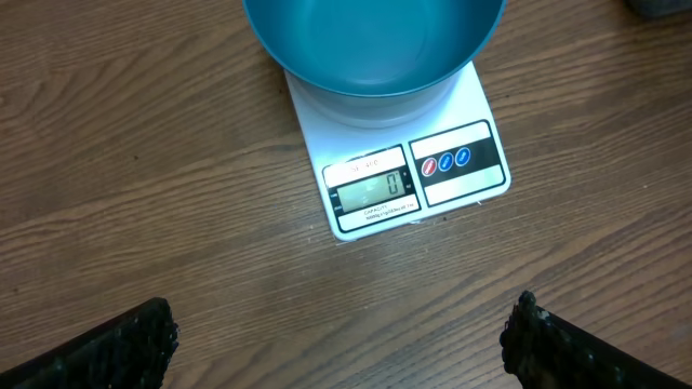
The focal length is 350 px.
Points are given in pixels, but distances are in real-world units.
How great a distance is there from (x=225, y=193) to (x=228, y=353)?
0.132 meters

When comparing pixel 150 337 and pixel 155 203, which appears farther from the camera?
pixel 155 203

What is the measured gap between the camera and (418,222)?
29.6 cm

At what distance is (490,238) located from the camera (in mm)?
294

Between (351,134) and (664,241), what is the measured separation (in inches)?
10.86

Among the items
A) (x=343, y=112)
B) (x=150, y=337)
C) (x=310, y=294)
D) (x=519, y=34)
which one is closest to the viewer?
(x=150, y=337)

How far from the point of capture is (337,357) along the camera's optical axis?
28.4cm

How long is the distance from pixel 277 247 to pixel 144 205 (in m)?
0.122

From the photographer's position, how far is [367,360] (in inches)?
11.14

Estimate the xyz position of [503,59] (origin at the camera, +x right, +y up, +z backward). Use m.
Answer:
(0.140, 0.121, -0.313)

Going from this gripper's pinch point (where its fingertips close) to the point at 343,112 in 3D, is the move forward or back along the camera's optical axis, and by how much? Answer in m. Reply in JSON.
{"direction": "forward", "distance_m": 0.171}

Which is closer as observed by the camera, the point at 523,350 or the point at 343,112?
the point at 523,350

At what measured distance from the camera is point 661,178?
29.7 cm

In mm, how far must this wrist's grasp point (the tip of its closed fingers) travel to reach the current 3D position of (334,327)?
205

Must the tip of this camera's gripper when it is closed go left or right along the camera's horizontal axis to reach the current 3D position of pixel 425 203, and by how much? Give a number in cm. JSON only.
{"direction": "right", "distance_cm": 6.3}

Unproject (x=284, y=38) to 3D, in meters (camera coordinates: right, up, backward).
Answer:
(-0.046, 0.115, -0.256)

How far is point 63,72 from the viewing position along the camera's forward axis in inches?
12.53

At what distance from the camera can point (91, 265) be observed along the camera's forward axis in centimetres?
29.5

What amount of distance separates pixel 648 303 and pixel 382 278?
21.9 cm

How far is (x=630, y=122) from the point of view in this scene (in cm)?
30.4

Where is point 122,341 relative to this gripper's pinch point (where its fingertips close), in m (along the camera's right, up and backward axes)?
(-0.048, 0.002, 0.020)

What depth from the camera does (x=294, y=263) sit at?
293 mm

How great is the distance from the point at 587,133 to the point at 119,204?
0.411m

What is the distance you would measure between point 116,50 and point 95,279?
20.7 cm

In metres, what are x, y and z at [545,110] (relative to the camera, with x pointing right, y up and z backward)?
(0.174, 0.074, -0.307)

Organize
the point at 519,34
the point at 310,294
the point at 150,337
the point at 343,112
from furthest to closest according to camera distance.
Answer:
the point at 519,34
the point at 310,294
the point at 343,112
the point at 150,337

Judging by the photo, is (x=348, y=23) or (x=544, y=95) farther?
(x=544, y=95)
